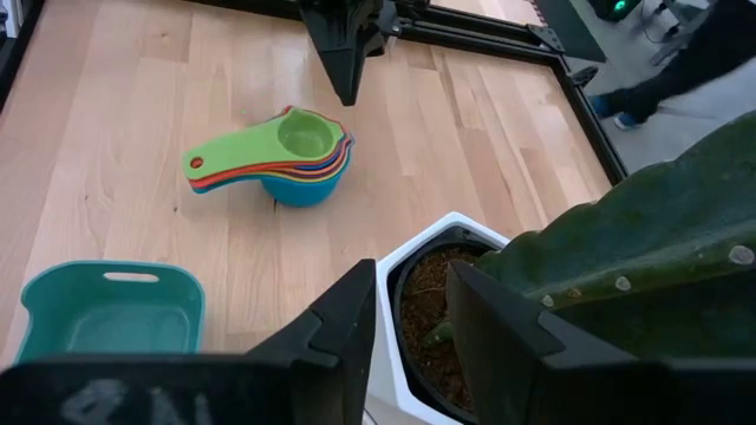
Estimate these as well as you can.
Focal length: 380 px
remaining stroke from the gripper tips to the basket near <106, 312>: 14.2cm
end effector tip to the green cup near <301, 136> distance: 26.3cm
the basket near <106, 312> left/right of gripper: left
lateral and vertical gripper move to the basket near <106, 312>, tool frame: left 21.3cm / down 11.5cm
